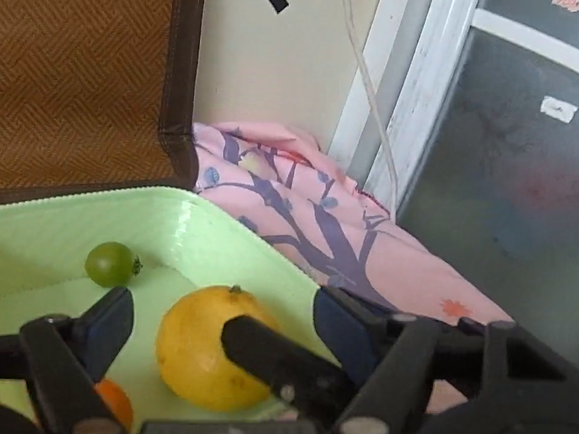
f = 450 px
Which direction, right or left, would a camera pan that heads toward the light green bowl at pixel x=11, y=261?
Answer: left
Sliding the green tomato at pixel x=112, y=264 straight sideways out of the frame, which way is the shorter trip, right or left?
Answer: left
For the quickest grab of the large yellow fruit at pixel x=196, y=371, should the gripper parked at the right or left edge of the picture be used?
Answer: left
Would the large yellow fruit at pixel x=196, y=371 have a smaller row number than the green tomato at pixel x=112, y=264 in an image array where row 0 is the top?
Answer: no
